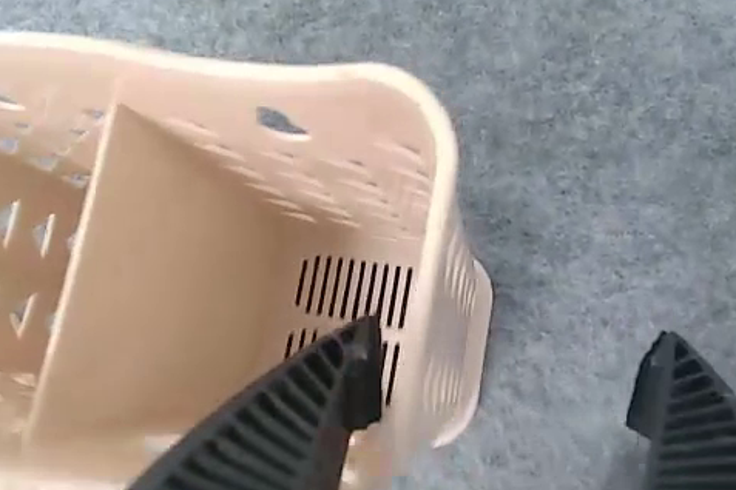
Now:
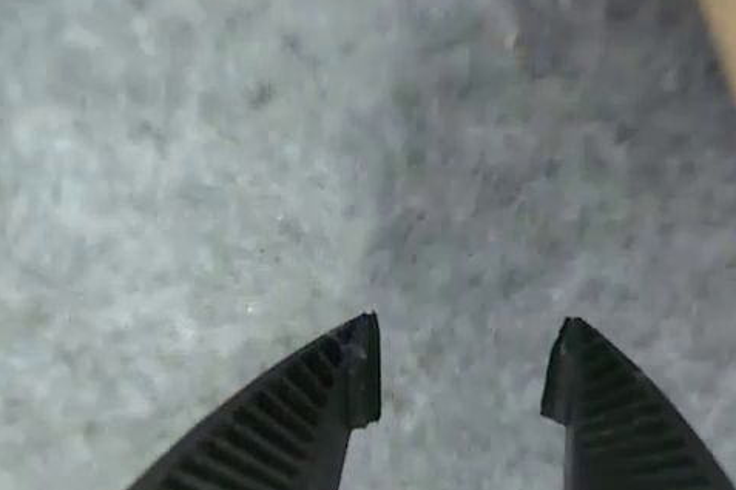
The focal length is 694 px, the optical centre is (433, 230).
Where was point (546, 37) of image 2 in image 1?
out of view
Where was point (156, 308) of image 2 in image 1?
out of view
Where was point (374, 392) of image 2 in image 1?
on the gripper
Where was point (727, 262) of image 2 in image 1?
out of view
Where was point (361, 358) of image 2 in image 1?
on the gripper
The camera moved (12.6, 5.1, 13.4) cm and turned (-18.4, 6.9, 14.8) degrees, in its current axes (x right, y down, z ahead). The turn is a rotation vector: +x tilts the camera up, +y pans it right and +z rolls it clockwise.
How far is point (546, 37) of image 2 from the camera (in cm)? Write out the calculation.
Same point in image 1: out of view, so can't triangulate
Estimated depth ≈ 13.2 cm
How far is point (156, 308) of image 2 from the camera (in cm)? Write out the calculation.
Same point in image 1: out of view, so can't triangulate
Estimated depth ≈ 14.5 cm
